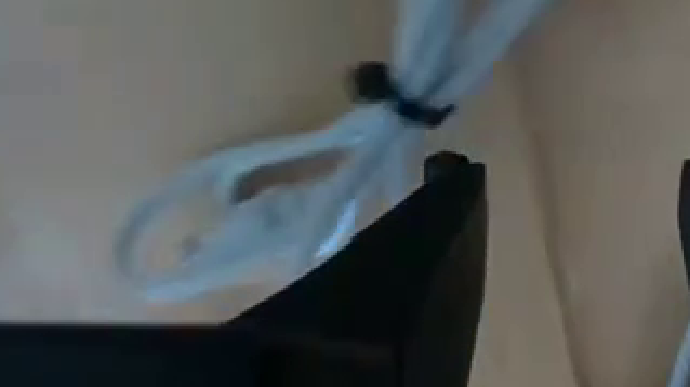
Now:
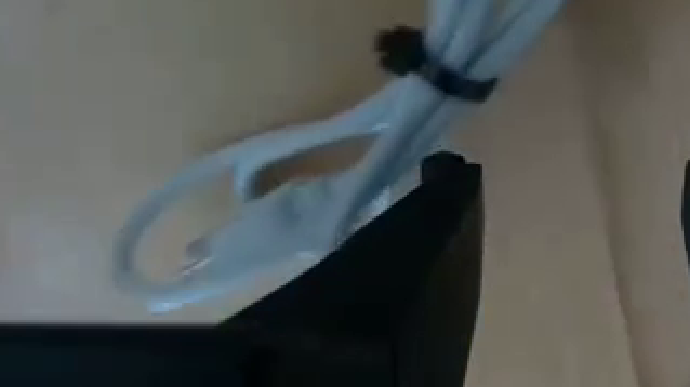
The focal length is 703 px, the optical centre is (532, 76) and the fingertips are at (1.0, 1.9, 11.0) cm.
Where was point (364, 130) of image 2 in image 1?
[336, 145]
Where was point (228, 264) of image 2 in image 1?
[216, 261]
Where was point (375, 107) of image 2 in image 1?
[346, 125]
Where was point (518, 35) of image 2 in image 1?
[473, 69]
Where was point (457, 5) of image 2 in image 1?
[420, 46]
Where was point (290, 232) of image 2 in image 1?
[272, 234]
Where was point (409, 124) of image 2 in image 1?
[377, 143]
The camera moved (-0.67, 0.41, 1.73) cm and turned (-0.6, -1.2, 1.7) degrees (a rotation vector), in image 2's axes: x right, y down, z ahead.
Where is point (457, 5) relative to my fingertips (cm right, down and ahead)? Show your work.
In image 1: (420, 46)
Lens distortion: small
Corrected for the turn = (420, 46) rotated by (0.6, 1.2, -1.7) degrees = (434, 42)
Parallax in y = 42 - 5 = 37 px
Pixels from centre = 42 - 76 = -34 px
Depth = (focal length * move down - pixels from centre * move ahead) / parallax = (703 * 0.41 - (-34) * 1.73) / 37 = (288.23 - (-58.82)) / 37 = 347.05 / 37 = 9.4 cm
Right of the camera = (x - centre x) * depth / focal length = (457 - 532) * 9.4 / 703 = -1.0 cm
Down from the camera = (y - centre y) * depth / focal length = (5 - 76) * 9.4 / 703 = -0.9 cm
From the fingertips = (right, down, depth) - fingertips = (-1.0, -0.9, 9.4) - (1.0, 1.9, 11.0) = (-2.0, -2.8, -1.6) cm
Between the fingers? no
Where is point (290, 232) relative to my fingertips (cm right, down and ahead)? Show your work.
In image 1: (272, 234)
Lens distortion: small
Corrected for the turn = (272, 234) rotated by (0.6, 1.2, -1.7) degrees = (294, 232)
Parallax in x = 294 - 290 = 4 px, too small to triangulate
Estimated depth: about 11.4 cm
Right of the camera = (x - centre x) * depth / focal length = (290 - 532) * 11.4 / 703 = -3.9 cm
Down from the camera = (y - centre y) * depth / focal length = (232 - 76) * 11.4 / 703 = 2.5 cm
From the fingertips = (right, down, depth) - fingertips = (-3.9, 2.5, 11.4) - (1.0, 1.9, 11.0) = (-4.9, 0.6, 0.4) cm
Between the fingers? maybe
